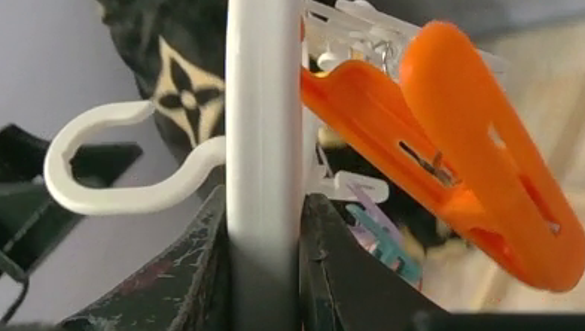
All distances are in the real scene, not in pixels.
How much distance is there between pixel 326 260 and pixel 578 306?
0.512 m

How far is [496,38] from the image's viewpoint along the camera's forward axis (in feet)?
2.692

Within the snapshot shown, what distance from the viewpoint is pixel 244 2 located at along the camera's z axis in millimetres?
108

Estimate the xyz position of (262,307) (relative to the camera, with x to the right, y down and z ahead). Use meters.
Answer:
(-0.005, 0.023, 0.109)

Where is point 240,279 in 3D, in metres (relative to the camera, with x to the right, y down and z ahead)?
(-0.009, 0.019, 0.109)

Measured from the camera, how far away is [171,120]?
786mm

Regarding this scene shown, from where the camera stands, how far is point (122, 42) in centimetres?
78.3

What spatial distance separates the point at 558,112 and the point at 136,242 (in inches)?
23.53

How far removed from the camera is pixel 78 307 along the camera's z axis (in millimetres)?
904

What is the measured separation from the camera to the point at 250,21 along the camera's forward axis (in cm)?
10.7

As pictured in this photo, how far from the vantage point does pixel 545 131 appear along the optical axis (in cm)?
67.0

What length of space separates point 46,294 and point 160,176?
0.720ft

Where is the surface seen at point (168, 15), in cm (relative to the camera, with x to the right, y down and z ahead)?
(-13.8, -16.8, 70.8)

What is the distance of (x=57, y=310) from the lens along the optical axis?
2.923 ft

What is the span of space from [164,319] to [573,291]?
546 millimetres

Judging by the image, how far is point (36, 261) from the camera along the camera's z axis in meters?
0.443

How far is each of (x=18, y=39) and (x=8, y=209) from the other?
48.7 centimetres

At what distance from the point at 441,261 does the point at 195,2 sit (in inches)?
15.14
